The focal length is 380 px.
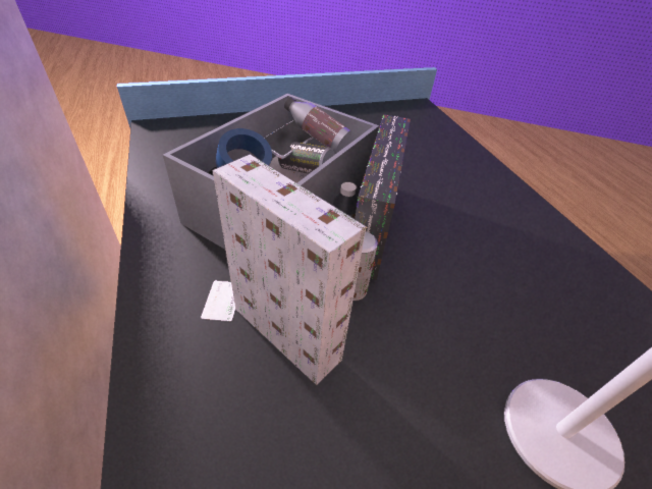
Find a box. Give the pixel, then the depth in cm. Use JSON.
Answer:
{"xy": [289, 262], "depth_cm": 45.5}

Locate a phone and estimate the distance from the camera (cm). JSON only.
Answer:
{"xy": [286, 139], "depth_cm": 87.5}

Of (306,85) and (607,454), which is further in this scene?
(306,85)

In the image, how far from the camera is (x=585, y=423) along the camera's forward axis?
0.50m

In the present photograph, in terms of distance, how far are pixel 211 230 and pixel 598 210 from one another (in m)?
2.36

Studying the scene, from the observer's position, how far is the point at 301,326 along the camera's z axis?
521mm

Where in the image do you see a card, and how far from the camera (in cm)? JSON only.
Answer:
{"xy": [220, 303], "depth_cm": 68.6}

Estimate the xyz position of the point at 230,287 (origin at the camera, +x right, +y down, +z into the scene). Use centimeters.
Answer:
(-17.8, 8.1, 71.2)

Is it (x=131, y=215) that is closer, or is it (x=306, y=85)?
(x=131, y=215)

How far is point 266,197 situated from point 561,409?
1.755 ft

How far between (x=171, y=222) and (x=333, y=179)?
367mm

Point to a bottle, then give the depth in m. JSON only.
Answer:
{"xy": [319, 124], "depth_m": 0.840}

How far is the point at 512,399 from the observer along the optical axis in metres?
0.58

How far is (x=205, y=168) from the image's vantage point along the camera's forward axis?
812 mm

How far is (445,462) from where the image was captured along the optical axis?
520mm

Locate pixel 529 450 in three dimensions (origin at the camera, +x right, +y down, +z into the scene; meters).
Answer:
(0.280, 0.284, 0.525)

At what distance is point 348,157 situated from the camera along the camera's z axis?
0.80m

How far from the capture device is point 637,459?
53.9 cm

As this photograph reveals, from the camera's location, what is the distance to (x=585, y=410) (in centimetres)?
49.5

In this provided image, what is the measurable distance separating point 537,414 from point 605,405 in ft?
0.37

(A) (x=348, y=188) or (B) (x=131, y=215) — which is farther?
(B) (x=131, y=215)
